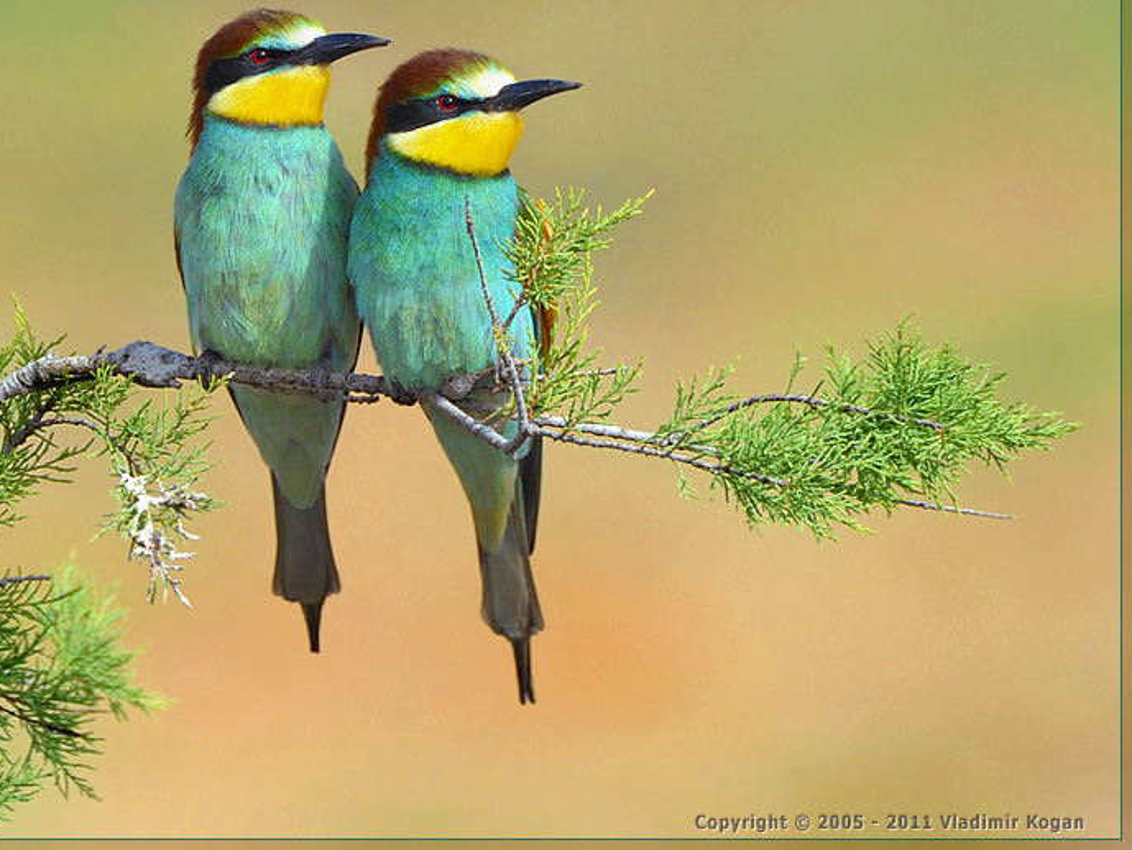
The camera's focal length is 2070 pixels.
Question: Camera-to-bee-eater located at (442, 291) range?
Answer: 28.6 in.

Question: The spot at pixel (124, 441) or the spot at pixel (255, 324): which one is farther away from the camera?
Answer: The spot at pixel (255, 324).

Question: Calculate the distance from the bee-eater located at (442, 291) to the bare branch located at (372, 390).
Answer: 1.9 in.

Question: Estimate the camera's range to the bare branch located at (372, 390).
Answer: 27.7 in.

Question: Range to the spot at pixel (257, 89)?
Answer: 29.8 in.

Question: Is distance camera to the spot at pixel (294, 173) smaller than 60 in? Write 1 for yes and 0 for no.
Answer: 1

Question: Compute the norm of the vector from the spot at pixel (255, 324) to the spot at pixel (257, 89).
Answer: 3.4 in.

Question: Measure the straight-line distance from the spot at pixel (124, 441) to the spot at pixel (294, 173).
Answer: 6.7 in.

